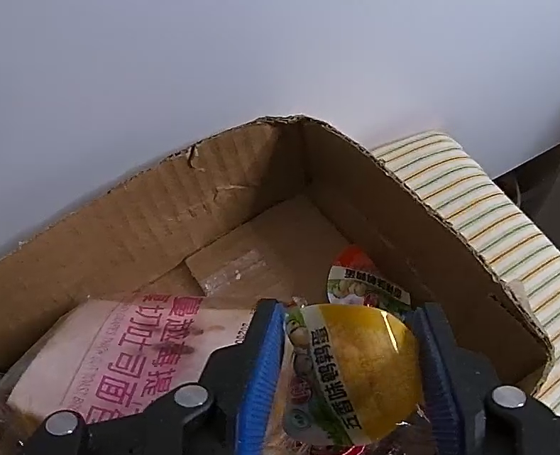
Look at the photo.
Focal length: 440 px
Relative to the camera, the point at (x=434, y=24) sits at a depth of 224 millimeters.
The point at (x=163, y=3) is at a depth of 158 millimeters.
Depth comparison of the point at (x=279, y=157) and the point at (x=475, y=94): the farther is the point at (x=475, y=94).
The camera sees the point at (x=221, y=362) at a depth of 94 millimeters.
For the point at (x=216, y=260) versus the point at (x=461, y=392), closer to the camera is the point at (x=461, y=392).
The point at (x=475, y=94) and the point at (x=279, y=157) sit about 172 millimeters from each other.
